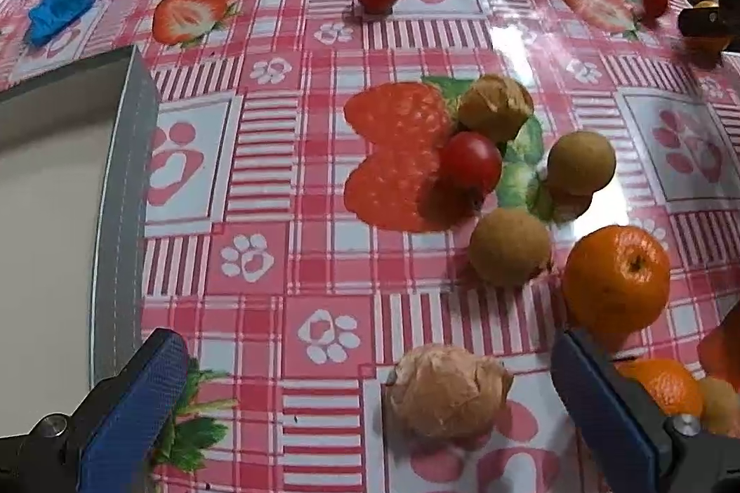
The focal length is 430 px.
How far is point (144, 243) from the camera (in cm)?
15.4
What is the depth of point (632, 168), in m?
0.162
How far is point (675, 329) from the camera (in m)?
0.128
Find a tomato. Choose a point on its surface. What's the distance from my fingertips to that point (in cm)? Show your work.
Where the fingertips would meet: pixel (366, 322), depth ≈ 13.1 cm
Tomato: pixel (472, 163), depth ≈ 14.4 cm
Ahead = object depth - fingertip depth = 14.4 - 13.1 = 1.3 cm
Right of the fingertips ≈ 3.6 cm
Down from the fingertips ≈ -5.1 cm
Distance = √(ahead² + right² + down²) = √(1.3² + 3.6² + (-5.1)²) = 6.4 cm
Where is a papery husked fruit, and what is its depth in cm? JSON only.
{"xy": [447, 399], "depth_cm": 10.6}
